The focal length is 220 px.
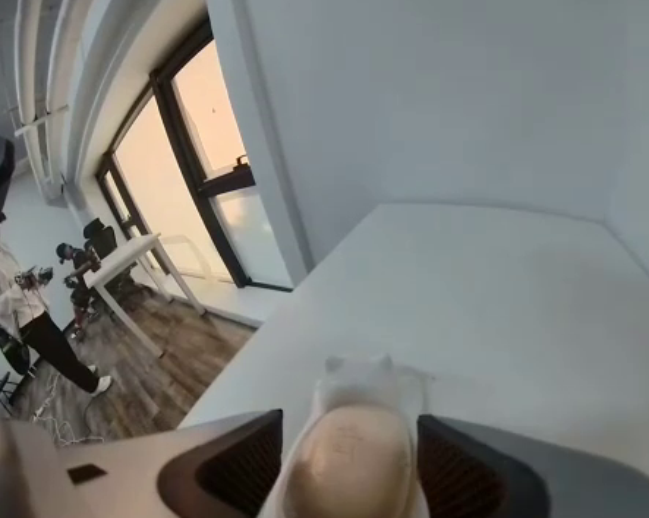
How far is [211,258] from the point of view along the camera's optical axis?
1970 mm

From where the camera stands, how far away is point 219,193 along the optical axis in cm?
140.3

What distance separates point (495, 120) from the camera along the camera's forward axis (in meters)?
0.383

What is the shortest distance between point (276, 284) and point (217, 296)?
0.591 metres

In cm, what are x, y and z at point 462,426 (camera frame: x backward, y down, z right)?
(-5.7, 6.0, 5.0)

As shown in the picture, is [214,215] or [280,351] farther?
[214,215]

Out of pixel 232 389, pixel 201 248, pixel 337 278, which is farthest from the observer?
pixel 201 248

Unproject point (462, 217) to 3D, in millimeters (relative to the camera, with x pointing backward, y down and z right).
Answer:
(-441, -103, 298)

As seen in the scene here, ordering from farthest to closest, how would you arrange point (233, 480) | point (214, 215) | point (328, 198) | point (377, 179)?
point (214, 215), point (328, 198), point (377, 179), point (233, 480)

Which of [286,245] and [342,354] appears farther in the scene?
[286,245]

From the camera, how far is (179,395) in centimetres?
113.6

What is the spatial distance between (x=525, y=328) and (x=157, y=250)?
192.7 centimetres

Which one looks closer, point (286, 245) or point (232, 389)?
point (232, 389)

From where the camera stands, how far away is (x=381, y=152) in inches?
22.26

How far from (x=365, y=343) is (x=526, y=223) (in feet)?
1.457

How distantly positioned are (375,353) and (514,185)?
527mm

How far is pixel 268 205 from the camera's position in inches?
32.50

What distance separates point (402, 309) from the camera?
0.816 feet

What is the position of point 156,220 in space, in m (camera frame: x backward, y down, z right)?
(-2.220, -0.491, -1.844)

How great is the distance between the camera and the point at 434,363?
175mm

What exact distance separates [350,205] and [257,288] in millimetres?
1303

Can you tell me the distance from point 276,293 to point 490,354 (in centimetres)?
156.5

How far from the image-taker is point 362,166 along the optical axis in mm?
612
